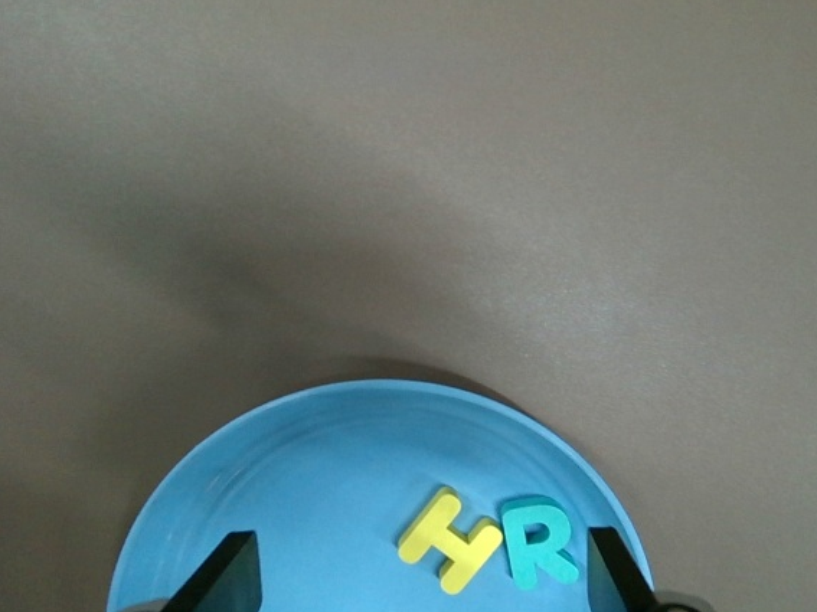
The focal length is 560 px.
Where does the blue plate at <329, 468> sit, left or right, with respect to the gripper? Should be left.
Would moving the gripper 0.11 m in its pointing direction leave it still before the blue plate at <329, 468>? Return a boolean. False
